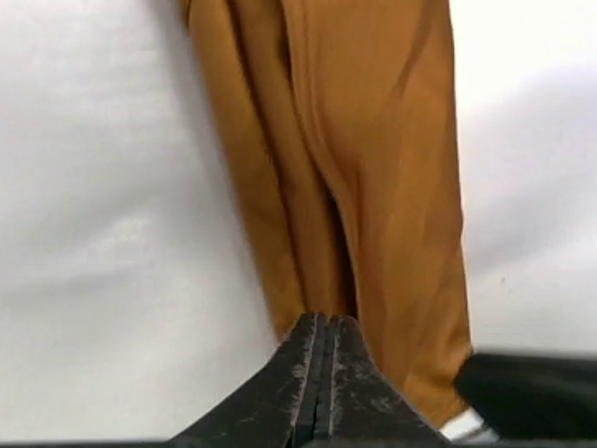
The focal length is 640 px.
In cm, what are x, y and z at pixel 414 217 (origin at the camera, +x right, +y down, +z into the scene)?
(4.4, -0.2, 24.2)

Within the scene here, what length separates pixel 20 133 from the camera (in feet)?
0.583

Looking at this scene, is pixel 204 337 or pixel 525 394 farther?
pixel 204 337

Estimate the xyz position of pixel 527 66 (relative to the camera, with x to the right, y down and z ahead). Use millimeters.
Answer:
(95, -65, 262)

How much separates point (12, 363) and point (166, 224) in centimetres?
6.0

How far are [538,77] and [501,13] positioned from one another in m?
0.036

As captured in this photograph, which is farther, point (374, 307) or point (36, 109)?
point (374, 307)

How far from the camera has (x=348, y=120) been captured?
0.696ft

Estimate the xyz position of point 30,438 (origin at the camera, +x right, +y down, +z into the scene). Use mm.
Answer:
(-82, 66, 201)

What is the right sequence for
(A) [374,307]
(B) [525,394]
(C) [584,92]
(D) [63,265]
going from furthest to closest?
1. (C) [584,92]
2. (A) [374,307]
3. (D) [63,265]
4. (B) [525,394]

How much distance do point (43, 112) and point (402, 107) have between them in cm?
11.5

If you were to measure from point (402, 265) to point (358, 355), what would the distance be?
0.135 metres

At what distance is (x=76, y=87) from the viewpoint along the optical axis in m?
0.181

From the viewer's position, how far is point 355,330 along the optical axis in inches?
5.10

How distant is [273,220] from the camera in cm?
21.6

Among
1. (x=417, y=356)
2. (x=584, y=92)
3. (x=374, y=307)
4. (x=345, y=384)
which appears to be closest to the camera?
(x=345, y=384)

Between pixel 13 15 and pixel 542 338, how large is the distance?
27.2 cm

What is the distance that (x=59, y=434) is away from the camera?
0.206 m

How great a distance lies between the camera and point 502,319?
0.981ft

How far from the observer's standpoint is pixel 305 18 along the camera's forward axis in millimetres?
194

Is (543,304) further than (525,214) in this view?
Yes

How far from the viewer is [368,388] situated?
9.6 centimetres

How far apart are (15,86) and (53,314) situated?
0.215 ft
